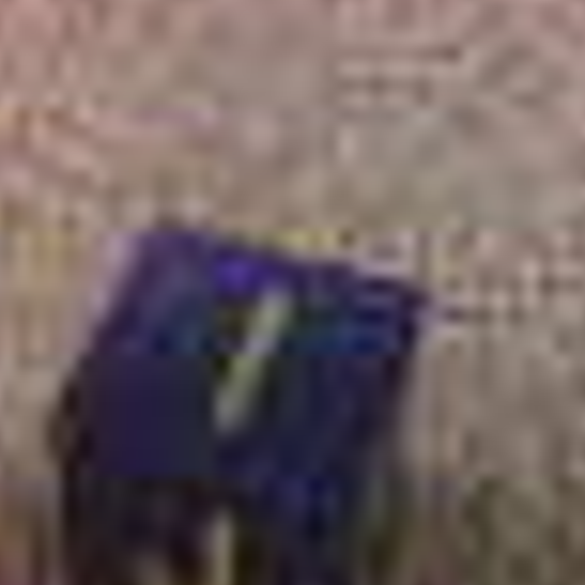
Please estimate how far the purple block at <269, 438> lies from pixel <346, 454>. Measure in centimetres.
0.8 centimetres
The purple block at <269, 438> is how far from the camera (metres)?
0.162 metres
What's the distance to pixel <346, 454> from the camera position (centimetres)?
16.1 centimetres
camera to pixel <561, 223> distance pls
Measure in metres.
0.247 metres
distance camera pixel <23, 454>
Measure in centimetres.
21.5 centimetres
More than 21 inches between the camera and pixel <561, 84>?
no
